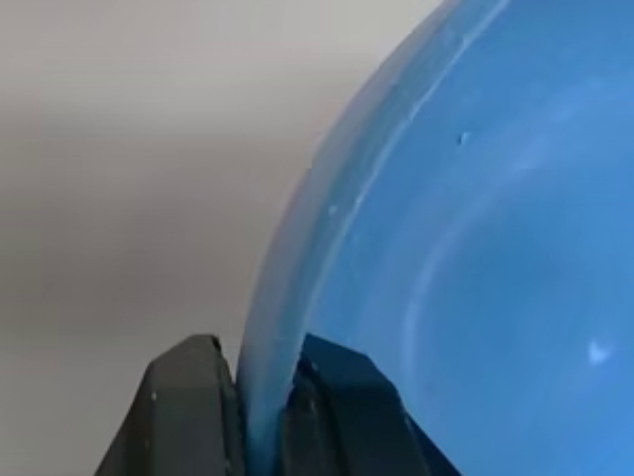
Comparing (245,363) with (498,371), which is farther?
(498,371)

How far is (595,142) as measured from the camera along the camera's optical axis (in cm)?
12.8

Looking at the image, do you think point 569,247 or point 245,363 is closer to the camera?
point 245,363

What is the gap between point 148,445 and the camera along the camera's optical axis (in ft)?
0.22

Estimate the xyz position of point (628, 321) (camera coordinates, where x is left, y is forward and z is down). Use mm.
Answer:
(-49, 142, 13)

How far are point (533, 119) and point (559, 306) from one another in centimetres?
3.2

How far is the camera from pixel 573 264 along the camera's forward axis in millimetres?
135

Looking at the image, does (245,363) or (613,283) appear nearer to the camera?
(245,363)

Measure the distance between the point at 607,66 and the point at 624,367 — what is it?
0.164 ft

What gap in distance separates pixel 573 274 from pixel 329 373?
6.9 centimetres

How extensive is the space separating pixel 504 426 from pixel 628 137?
0.153ft

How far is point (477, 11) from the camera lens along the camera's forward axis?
0.242ft

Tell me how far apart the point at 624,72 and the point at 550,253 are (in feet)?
0.09

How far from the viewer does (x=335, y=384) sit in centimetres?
7.7

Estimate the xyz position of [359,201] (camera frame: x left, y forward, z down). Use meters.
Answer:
(-0.003, 0.070, -0.003)

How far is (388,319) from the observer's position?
122 millimetres

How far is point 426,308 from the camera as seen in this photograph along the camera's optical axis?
126mm

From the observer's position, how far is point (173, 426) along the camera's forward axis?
0.07 m

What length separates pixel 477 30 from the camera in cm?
7.3

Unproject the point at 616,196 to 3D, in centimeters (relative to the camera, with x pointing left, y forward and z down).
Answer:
(-4.3, 13.3, -0.6)
